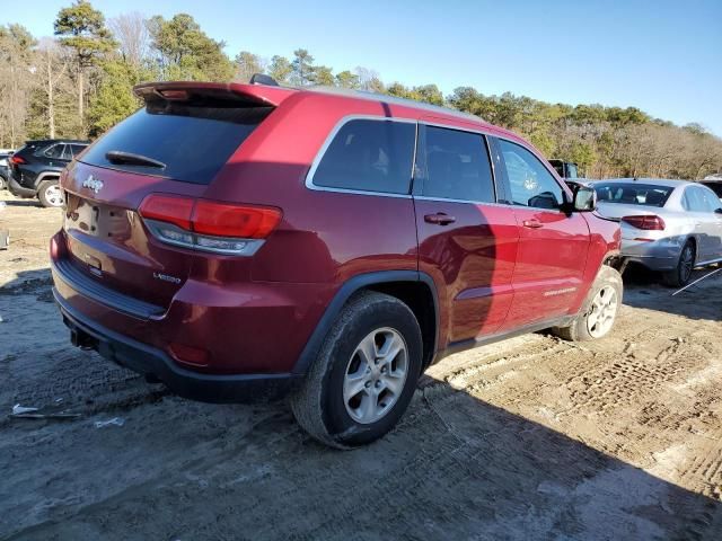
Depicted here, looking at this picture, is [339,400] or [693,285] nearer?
[339,400]

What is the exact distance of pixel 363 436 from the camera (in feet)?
9.72

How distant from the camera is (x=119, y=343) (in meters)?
2.56

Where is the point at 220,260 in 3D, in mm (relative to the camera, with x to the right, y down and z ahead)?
(-583, -40, 2301)

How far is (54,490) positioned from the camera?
248 centimetres

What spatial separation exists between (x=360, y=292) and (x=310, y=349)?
43 centimetres

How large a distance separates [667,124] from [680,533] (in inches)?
2158

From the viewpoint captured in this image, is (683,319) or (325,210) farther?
(683,319)

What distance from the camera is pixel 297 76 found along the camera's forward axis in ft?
173

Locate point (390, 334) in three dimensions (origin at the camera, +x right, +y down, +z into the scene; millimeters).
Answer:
(162, 345, 3006)

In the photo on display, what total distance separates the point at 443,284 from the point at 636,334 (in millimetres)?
3474

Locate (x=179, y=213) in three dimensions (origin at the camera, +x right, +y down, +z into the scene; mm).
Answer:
(-763, -240, 2338)

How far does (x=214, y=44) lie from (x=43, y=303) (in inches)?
1684

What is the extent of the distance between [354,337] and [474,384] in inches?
62.2

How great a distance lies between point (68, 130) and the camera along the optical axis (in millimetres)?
36594

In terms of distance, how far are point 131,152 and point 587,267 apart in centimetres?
372

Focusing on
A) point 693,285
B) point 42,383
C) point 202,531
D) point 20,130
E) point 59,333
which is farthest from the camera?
point 20,130

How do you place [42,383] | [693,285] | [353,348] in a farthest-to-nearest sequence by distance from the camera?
[693,285], [42,383], [353,348]

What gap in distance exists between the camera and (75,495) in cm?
246

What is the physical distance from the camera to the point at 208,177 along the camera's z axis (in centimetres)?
242

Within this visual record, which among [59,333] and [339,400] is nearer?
[339,400]

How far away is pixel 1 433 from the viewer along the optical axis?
9.51 feet

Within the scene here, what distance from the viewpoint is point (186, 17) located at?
42.6 metres
